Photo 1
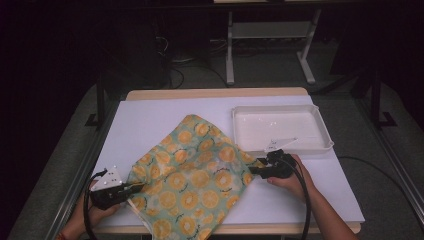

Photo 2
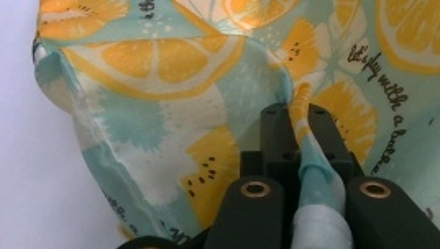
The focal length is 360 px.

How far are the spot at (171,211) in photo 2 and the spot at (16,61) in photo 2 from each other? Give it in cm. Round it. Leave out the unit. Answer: 13
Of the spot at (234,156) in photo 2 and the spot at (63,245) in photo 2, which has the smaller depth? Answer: spot at (234,156) in photo 2
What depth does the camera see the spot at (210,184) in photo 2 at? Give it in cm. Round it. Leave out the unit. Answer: 11
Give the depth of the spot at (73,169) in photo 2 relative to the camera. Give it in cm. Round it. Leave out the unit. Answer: 15
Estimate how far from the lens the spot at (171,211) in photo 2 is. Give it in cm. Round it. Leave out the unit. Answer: 10
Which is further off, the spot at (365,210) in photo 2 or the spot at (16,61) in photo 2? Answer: spot at (16,61) in photo 2
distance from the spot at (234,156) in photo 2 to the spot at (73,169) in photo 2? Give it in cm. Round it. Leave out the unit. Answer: 7
